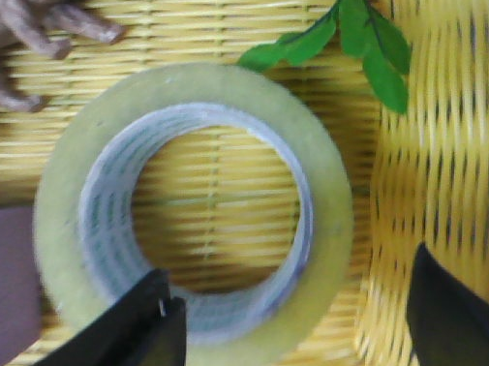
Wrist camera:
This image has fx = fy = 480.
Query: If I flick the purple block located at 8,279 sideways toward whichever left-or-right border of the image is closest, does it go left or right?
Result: Left
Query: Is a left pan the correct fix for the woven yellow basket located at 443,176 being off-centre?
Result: No
